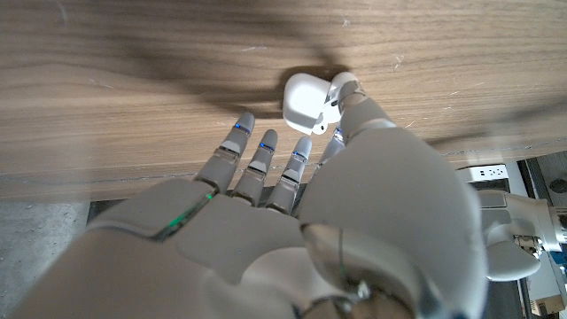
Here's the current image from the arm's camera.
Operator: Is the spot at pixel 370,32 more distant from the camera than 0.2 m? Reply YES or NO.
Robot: NO
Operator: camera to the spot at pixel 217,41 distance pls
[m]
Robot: 0.112
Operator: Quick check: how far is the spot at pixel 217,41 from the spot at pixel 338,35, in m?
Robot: 0.071
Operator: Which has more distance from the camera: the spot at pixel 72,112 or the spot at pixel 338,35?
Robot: spot at pixel 72,112
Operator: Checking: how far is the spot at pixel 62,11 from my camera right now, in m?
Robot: 0.090
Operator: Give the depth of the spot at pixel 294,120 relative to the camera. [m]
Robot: 0.161
